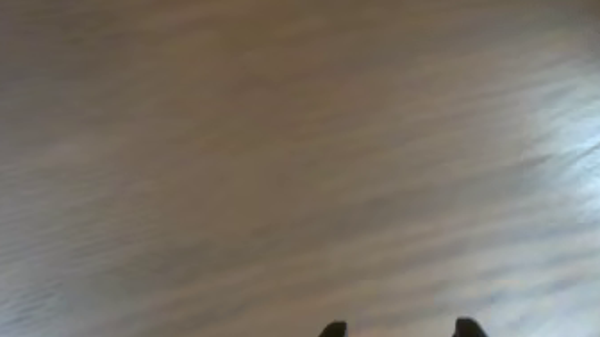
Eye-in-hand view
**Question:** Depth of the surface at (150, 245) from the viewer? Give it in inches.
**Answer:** 5.9 in.

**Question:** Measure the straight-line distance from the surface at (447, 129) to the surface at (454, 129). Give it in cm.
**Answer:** 0.2 cm.

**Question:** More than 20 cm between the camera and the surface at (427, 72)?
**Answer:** No.

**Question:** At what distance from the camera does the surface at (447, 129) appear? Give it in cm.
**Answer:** 14.2 cm.

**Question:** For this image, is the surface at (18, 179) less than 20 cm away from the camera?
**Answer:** Yes.

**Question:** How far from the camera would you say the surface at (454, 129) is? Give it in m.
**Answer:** 0.142 m.

